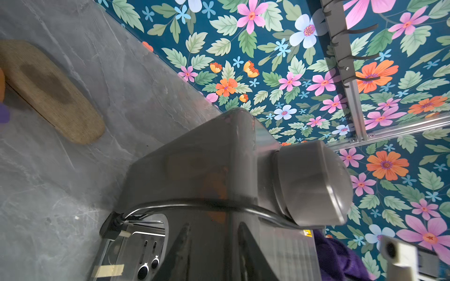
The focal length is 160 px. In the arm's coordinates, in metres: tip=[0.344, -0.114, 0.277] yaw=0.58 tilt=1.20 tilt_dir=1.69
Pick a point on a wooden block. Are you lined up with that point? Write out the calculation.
Wooden block: at (35, 77)
Going straight down, the gripper lands at: (92, 234)
Offset right in the image ≈ -0.140 m
Offset up in the image ≈ 0.180 m
Image right, in the arm's axes = (cos(yaw), sin(yaw)) = (cos(0.58), sin(0.58)) = (0.836, 0.548)
Image up, in the arm's axes = (-sin(yaw), cos(yaw)) = (-0.548, 0.836)
Move = offset right × image right + offset up × image up = -0.140 × (0.836, 0.548) + 0.180 × (-0.548, 0.836) = (-0.216, 0.074) m
Target = tip + move = (0.344, -0.114) + (-0.216, 0.074) = (0.128, -0.040) m
Distance to move = √((-0.216)² + 0.074²) = 0.228 m
Lined up (within 0.02 m)? 0.228 ≥ 0.02, so no
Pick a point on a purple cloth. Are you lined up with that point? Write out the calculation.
Purple cloth: at (341, 264)
Going straight down, the gripper lands at: (92, 234)
Offset right in the image ≈ 0.242 m
Offset up in the image ≈ -0.036 m
Image right, in the arm's axes = (cos(yaw), sin(yaw)) = (cos(0.58), sin(0.58)) = (0.836, 0.548)
Image up, in the arm's axes = (-sin(yaw), cos(yaw)) = (-0.548, 0.836)
Move = offset right × image right + offset up × image up = 0.242 × (0.836, 0.548) + (-0.036) × (-0.548, 0.836) = (0.222, 0.103) m
Target = tip + move = (0.344, -0.114) + (0.222, 0.103) = (0.566, -0.011) m
Distance to move = √(0.222² + 0.103²) = 0.245 m
Lined up (within 0.02 m)? 0.245 ≥ 0.02, so no
